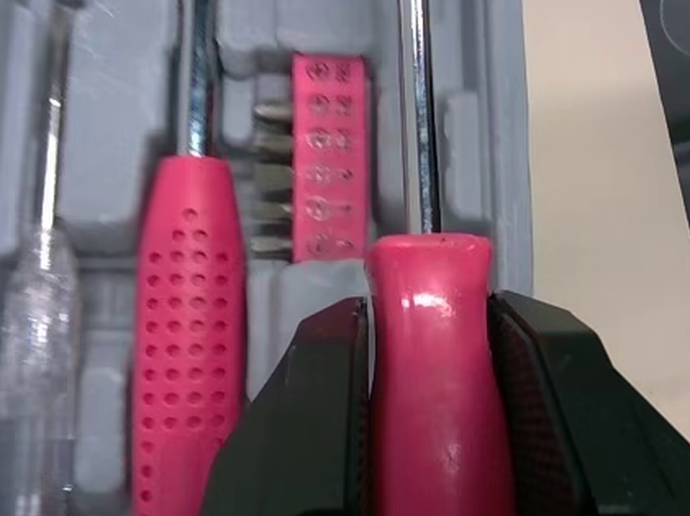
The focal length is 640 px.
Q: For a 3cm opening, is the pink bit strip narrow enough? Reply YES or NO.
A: YES.
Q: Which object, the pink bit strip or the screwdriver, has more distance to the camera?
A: The pink bit strip.
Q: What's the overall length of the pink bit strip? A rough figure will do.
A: 5cm.
